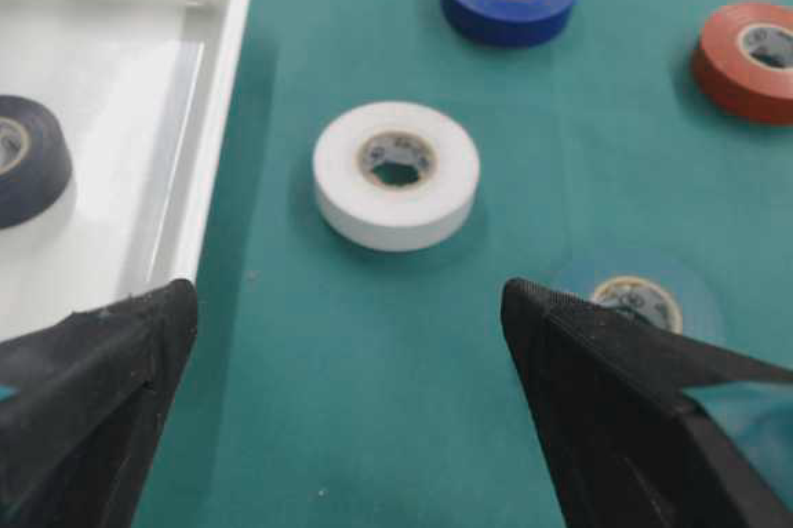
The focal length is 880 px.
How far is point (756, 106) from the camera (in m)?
0.44
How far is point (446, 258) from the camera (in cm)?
39.4
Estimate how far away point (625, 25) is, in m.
0.49
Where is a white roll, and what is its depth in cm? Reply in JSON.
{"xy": [396, 163], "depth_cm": 41.9}
